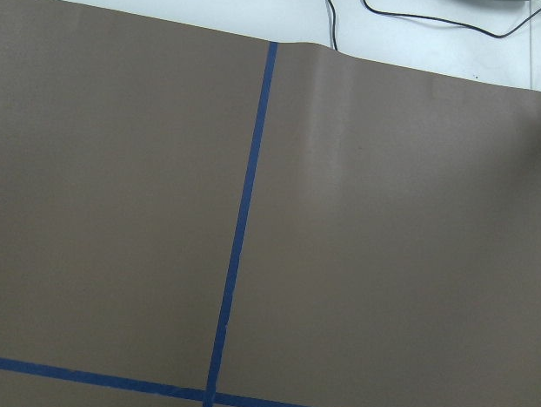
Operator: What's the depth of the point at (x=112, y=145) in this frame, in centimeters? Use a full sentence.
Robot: Looking through the camera, the point at (x=112, y=145) is about 44.3 centimetres away.
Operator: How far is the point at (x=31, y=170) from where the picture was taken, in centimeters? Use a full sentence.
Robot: Looking through the camera, the point at (x=31, y=170) is about 42.8 centimetres away.
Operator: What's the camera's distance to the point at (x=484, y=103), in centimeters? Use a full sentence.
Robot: The point at (x=484, y=103) lies at roughly 49.5 centimetres from the camera.
